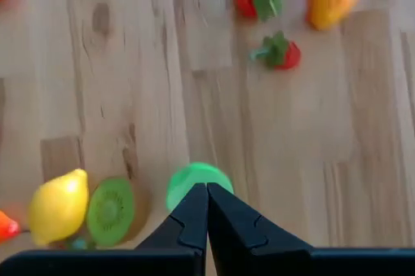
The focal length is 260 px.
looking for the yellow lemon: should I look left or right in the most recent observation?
Left
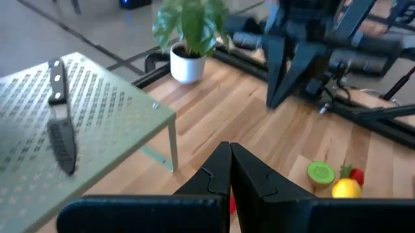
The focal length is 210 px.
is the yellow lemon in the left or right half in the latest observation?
Right
